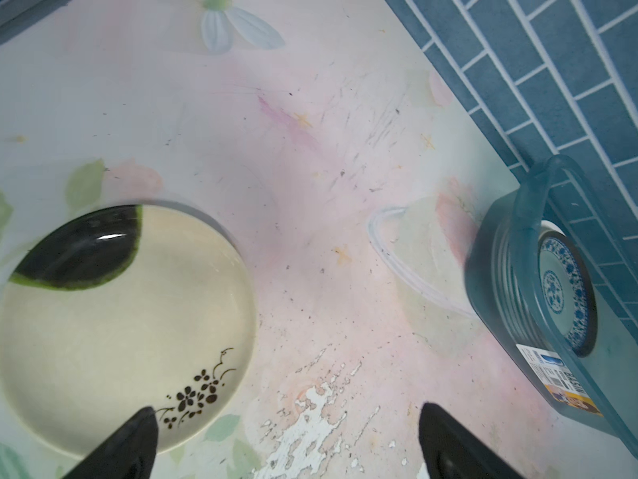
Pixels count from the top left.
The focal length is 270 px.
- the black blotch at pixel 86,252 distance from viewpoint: 16 cm
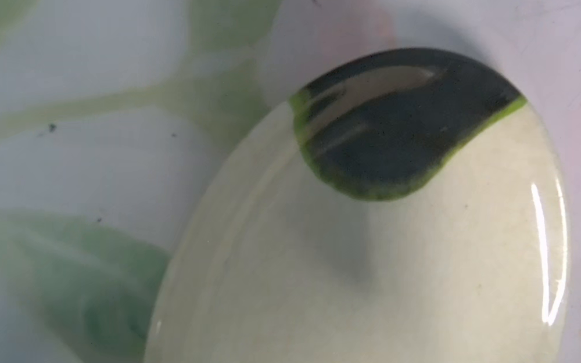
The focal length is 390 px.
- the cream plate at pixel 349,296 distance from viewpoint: 12 cm
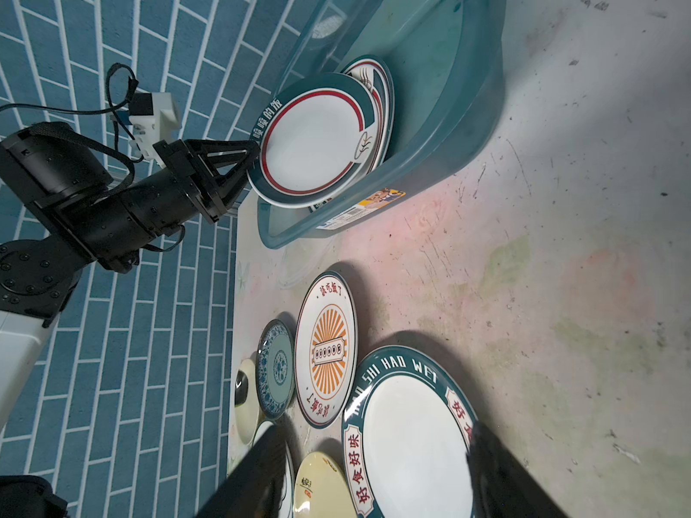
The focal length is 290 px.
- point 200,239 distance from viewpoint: 86 cm
